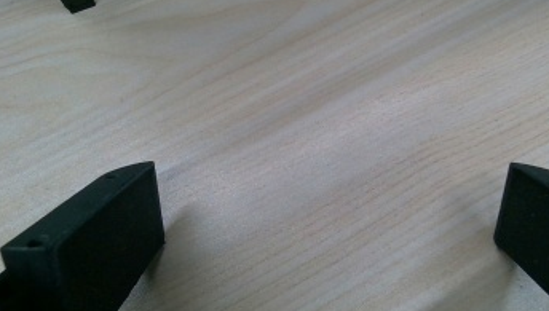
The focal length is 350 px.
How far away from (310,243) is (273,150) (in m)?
0.05

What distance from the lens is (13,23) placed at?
21.7 centimetres

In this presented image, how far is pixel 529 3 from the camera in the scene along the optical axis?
20.2 cm

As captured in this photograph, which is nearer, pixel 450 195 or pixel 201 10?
pixel 450 195

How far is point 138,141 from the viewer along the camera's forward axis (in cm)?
17.3

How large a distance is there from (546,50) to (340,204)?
15.1 centimetres

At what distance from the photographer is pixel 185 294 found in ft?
0.45

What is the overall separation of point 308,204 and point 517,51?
14.9 centimetres

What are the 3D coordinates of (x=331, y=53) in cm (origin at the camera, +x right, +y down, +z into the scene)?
(3.2, -5.7, 19.2)

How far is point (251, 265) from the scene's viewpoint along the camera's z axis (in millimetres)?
141

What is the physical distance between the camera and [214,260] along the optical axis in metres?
0.14

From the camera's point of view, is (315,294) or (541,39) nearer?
(315,294)

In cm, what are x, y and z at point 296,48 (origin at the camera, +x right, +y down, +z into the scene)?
(1.2, -6.0, 19.5)

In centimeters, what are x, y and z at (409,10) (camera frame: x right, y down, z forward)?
(8.1, -8.8, 20.4)

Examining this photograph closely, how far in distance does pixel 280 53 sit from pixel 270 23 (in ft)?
0.08

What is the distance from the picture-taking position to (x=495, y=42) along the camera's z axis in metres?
0.19

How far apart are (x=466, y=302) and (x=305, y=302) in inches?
2.47

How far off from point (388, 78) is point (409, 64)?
0.02 m

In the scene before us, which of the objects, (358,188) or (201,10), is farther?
(201,10)

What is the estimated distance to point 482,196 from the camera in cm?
14.8

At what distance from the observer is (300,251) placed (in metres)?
0.14
